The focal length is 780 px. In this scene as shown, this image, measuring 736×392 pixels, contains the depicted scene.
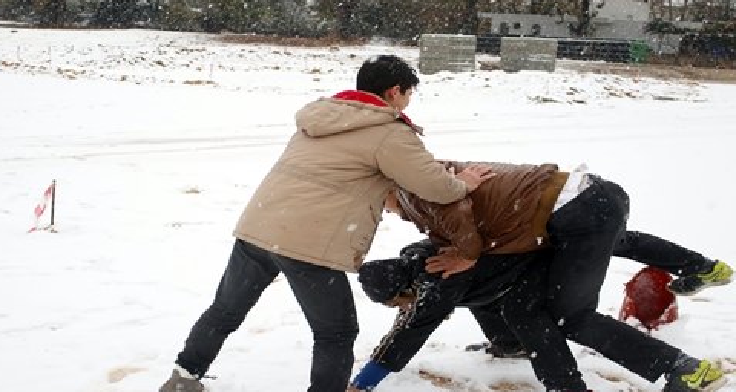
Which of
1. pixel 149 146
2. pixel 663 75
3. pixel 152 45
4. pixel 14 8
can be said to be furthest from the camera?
pixel 14 8

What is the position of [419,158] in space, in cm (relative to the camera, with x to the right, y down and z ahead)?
(21, -15, 320)

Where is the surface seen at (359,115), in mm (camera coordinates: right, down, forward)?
(-35, -328, 3200)

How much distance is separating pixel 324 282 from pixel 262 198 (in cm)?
45

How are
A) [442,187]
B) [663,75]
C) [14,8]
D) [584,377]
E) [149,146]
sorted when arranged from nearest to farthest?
1. [442,187]
2. [584,377]
3. [149,146]
4. [663,75]
5. [14,8]

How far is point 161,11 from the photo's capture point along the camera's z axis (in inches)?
1662

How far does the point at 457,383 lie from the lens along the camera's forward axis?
3.97 metres

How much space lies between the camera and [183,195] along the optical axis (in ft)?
26.5

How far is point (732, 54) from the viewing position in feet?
107

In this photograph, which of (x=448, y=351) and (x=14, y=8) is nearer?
(x=448, y=351)

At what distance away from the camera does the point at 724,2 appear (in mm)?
44573

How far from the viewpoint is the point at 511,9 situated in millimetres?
39850

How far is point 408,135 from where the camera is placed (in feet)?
10.6

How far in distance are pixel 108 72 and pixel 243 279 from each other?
17.6 meters

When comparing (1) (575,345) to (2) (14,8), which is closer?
(1) (575,345)

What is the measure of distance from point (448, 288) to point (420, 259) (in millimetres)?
232

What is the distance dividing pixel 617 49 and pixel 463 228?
2963 cm

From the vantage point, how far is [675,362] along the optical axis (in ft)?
11.1

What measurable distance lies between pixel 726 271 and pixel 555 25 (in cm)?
3366

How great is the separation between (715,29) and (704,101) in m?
18.1

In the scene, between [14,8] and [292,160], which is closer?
[292,160]

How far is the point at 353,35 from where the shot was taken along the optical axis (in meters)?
37.2

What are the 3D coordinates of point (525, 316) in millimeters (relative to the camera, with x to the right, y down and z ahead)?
(720, 552, 3609)
